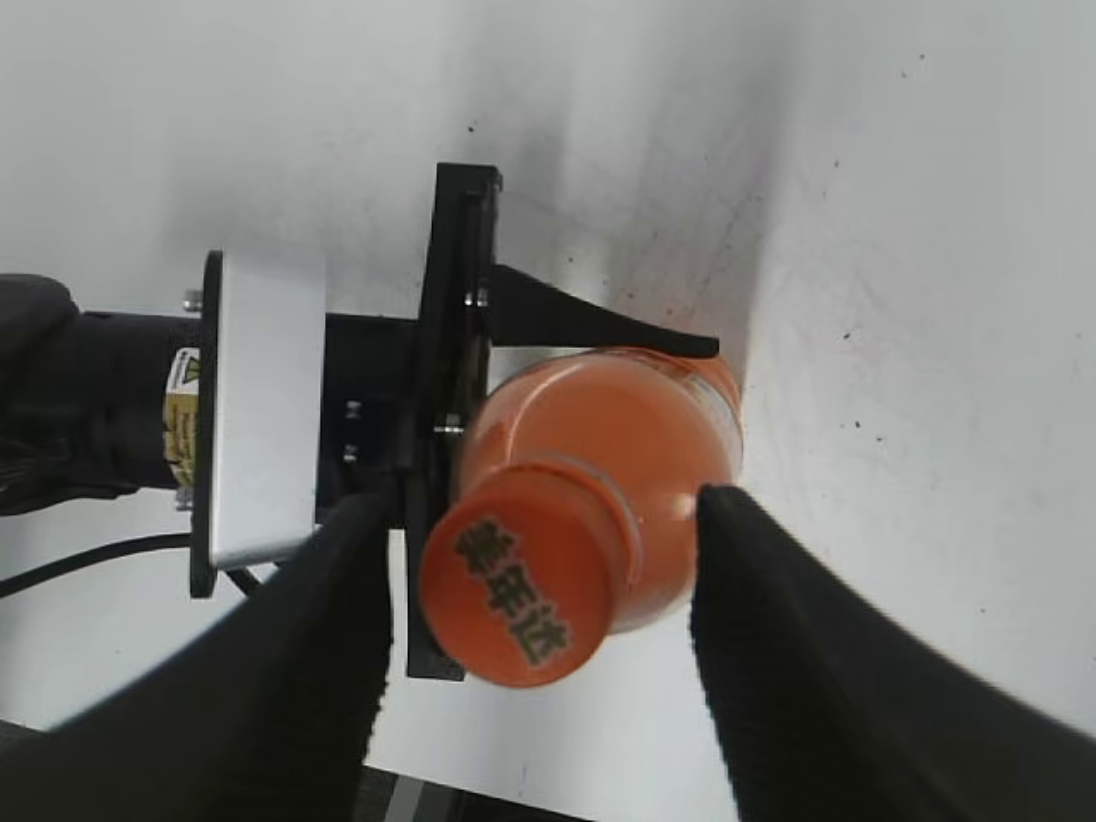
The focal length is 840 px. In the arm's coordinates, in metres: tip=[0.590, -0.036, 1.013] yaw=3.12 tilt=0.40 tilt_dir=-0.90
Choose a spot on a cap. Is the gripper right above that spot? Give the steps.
Cap: at (528, 591)
Going straight down, the gripper lands at: (543, 556)
Offset right in the image ≈ -0.001 m
Offset up in the image ≈ -0.003 m
Image right, in the arm's axes = (cos(yaw), sin(yaw)) = (cos(3.12), sin(3.12)) = (-1.000, 0.022)
Image up, in the arm's axes = (-sin(yaw), cos(yaw)) = (-0.022, -1.000)
Move = offset right × image right + offset up × image up = -0.001 × (-1.000, 0.022) + (-0.003) × (-0.022, -1.000) = (0.001, 0.003) m
Target = tip + move = (0.590, -0.036) + (0.001, 0.003) = (0.591, -0.033) m
Length of the move = √(0.001² + 0.003²) = 0.003 m
Lined up (within 0.02 m)? 0.003 < 0.02, so yes
